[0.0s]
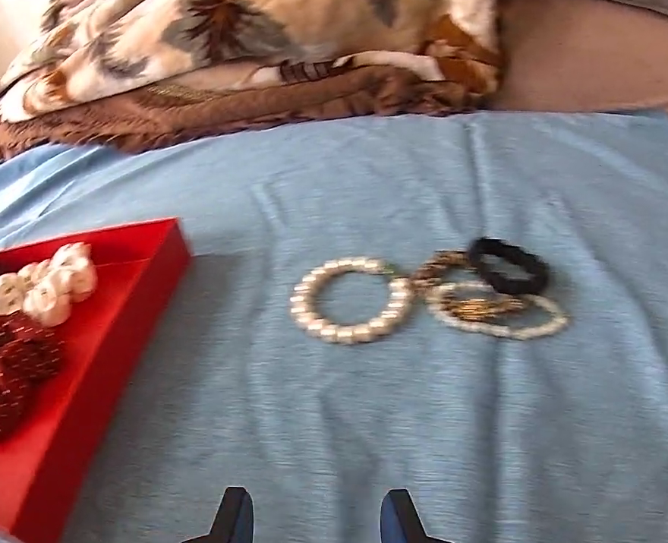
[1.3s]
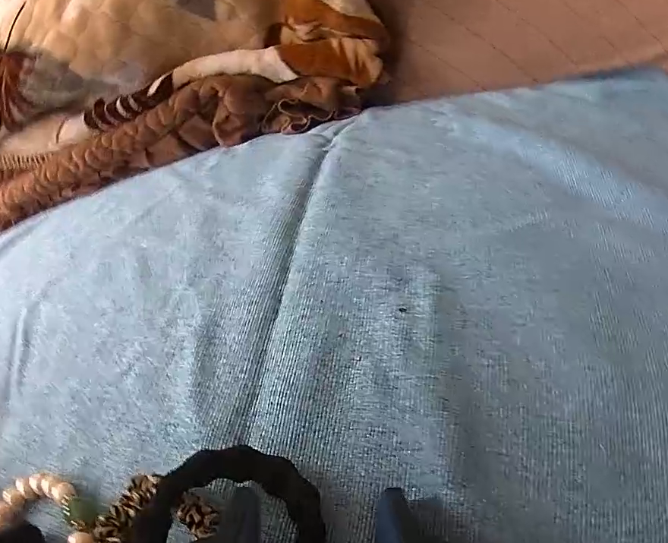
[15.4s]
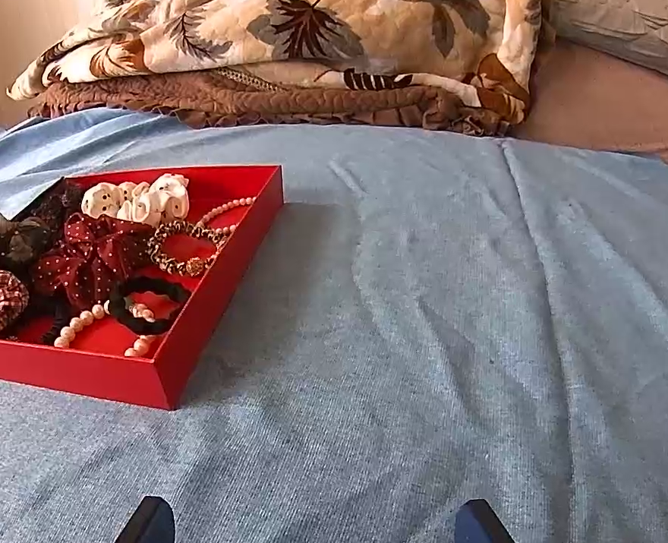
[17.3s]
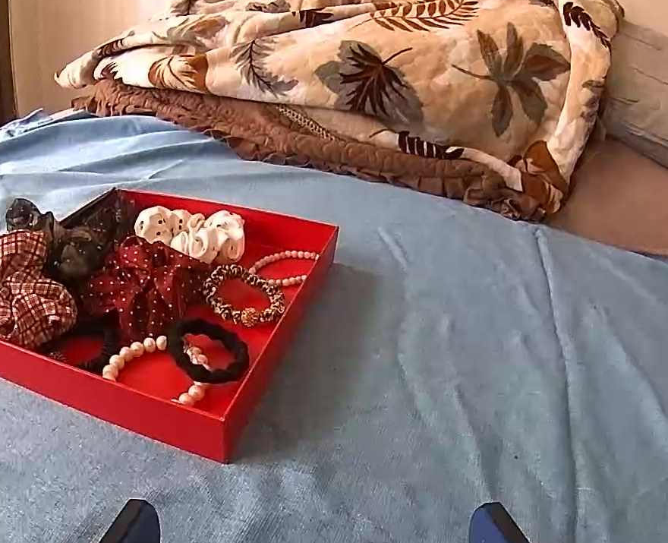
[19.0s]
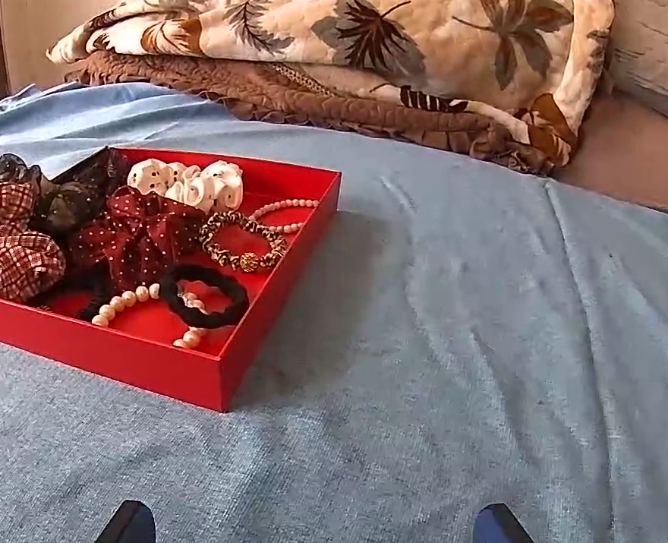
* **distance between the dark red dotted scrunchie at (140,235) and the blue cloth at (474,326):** 0.224 metres
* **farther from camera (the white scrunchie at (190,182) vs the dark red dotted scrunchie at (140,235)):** the white scrunchie
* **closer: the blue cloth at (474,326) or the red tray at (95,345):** the red tray
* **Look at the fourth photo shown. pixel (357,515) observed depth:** 0.204 metres
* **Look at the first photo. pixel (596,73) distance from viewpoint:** 0.460 metres
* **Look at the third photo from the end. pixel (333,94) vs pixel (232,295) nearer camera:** pixel (232,295)
